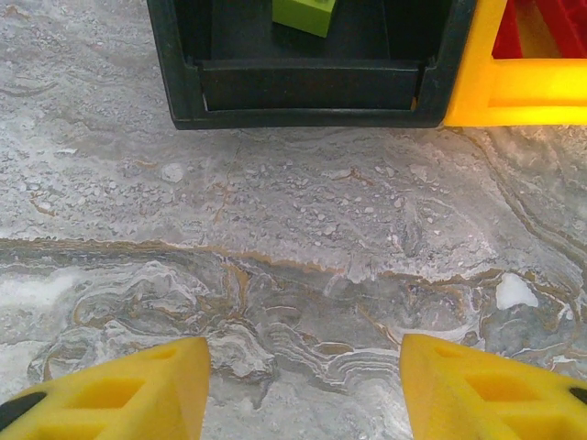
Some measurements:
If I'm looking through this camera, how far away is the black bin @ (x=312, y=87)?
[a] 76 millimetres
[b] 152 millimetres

[b] 152 millimetres

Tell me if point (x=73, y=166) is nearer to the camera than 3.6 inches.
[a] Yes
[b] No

[b] No

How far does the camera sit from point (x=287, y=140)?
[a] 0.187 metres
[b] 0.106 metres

[a] 0.187 metres

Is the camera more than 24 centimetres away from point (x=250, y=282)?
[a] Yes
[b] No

[b] No

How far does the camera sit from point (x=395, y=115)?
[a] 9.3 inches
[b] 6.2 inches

[b] 6.2 inches

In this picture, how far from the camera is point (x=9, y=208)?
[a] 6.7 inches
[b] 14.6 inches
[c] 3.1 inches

[a] 6.7 inches

